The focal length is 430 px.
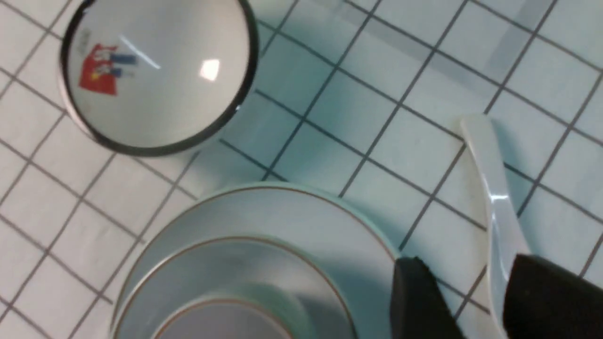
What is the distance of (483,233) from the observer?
25.2 centimetres

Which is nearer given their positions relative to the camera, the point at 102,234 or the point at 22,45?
the point at 102,234

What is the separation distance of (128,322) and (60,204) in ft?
0.32

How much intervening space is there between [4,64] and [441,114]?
30.1cm

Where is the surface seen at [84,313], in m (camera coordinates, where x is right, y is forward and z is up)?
(-0.141, 0.267, -0.085)

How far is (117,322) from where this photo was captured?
227 mm

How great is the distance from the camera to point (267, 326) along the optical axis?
6.98 inches

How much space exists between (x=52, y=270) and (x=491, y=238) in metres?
0.27

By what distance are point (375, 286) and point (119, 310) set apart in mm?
152

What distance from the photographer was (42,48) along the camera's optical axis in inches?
11.76

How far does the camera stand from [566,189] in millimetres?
251

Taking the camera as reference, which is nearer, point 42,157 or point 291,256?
point 291,256

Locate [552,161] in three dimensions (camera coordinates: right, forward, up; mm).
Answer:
(143, 254, 9)

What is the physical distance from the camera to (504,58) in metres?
0.26

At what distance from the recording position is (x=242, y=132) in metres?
0.28

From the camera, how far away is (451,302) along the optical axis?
248 millimetres

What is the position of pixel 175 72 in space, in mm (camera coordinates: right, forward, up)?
(-84, 266, 65)

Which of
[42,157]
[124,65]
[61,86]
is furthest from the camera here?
[42,157]

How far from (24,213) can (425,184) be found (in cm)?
25.9

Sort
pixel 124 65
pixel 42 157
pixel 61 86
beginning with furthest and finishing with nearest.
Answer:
pixel 42 157
pixel 124 65
pixel 61 86

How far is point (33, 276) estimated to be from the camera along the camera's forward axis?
0.27 meters

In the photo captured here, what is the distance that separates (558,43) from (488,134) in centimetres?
7.1
